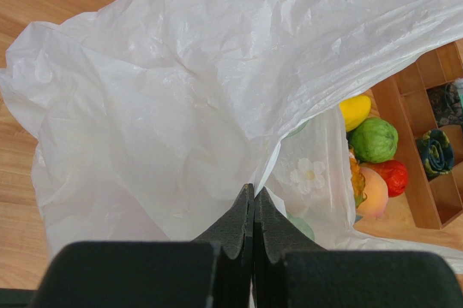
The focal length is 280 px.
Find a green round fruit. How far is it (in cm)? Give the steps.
Pixel: (374, 137)
Opposite edges: (369, 161), (377, 118)
Size in the image = √((377 − 369)² + (161 − 118)²) = 44 px
Physical size ≈ 6.8 cm
Depth = focal length × physical size ÷ size in the image = 280 × 6.8 ÷ 44 = 43.3 cm
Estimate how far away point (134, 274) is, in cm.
3.1
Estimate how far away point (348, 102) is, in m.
0.414
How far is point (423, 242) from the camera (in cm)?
54.8
